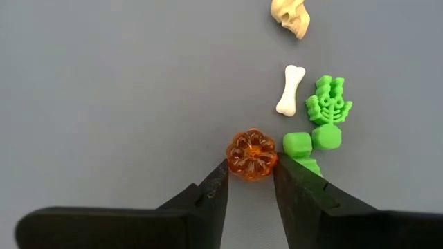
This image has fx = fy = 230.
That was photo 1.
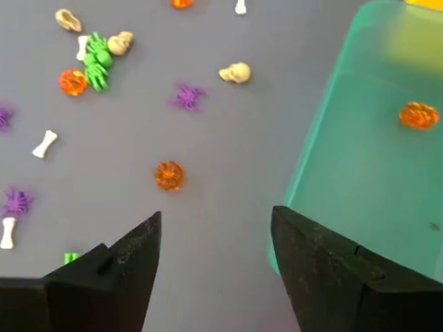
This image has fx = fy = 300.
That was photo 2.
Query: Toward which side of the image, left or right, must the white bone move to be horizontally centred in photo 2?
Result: Right
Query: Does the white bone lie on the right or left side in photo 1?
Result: Right
